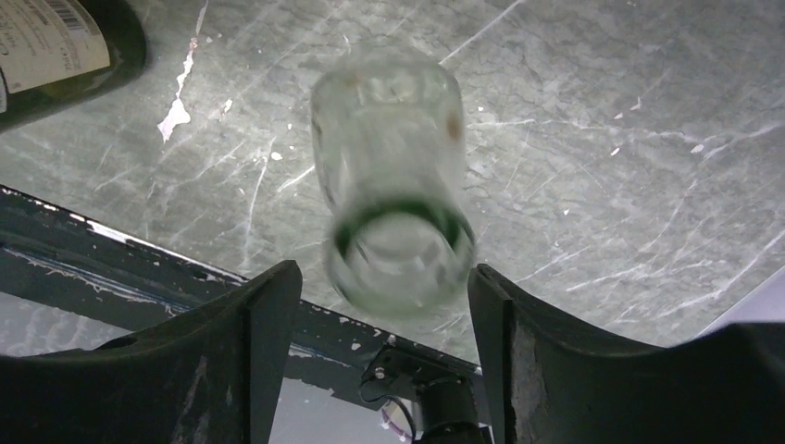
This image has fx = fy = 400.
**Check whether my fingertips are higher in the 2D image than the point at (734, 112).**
No.

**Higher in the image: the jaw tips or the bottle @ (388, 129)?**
The bottle @ (388, 129) is higher in the image.

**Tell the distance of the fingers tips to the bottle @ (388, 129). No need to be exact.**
The bottle @ (388, 129) is located 18 cm from the end effector's fingertips.

